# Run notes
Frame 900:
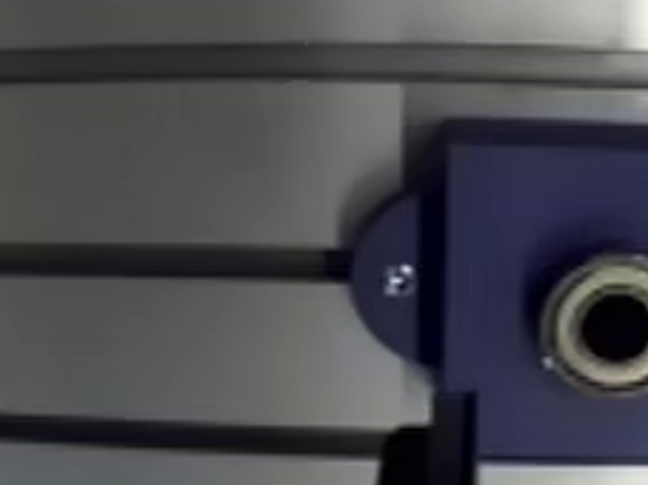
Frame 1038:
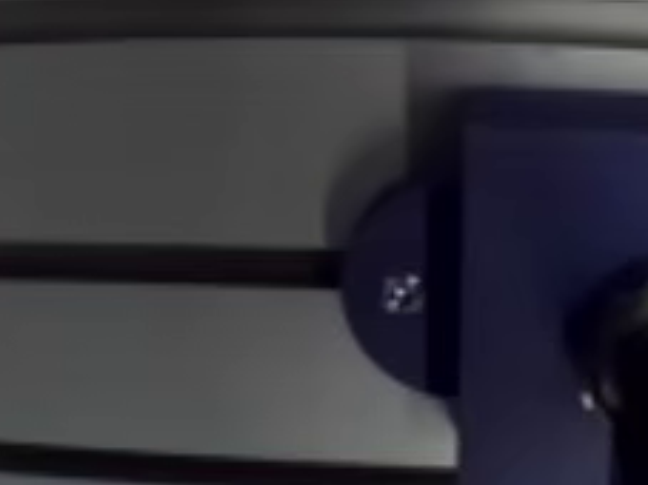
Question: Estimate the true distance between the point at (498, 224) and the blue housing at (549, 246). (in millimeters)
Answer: Looks like 9 mm.

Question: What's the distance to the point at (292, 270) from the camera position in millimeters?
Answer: The depth is 219 mm.

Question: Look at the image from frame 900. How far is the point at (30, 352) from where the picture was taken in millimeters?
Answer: Somewhere near 287 mm.

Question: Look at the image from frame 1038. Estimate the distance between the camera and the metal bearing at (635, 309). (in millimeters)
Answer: Close to 173 mm.

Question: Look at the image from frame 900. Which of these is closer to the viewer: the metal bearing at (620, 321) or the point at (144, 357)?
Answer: The metal bearing at (620, 321).

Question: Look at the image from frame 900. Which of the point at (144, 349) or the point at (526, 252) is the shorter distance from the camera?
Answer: I'd say the point at (526, 252).

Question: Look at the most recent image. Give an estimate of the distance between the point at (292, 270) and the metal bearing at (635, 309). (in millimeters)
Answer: Looks like 73 mm.

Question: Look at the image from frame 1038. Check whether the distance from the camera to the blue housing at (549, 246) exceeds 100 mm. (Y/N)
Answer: Y

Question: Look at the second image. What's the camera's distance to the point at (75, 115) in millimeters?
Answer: That's 208 mm.

